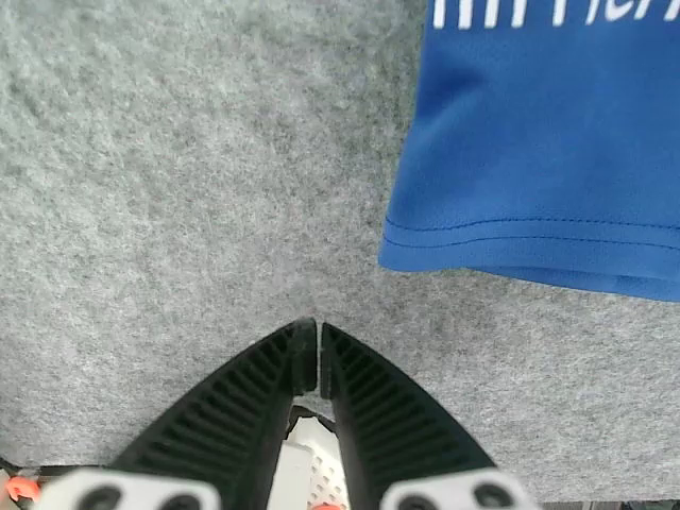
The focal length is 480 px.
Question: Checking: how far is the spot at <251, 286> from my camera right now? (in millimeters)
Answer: Roughly 215 millimeters.

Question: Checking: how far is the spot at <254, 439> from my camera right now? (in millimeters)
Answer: Roughly 90 millimeters.

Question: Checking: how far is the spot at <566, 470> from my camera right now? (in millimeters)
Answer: Roughly 271 millimeters.

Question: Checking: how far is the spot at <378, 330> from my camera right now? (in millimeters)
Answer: Roughly 225 millimeters.

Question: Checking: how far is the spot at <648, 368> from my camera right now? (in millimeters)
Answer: Roughly 227 millimeters.

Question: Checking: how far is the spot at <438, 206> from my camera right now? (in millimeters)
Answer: Roughly 144 millimeters.

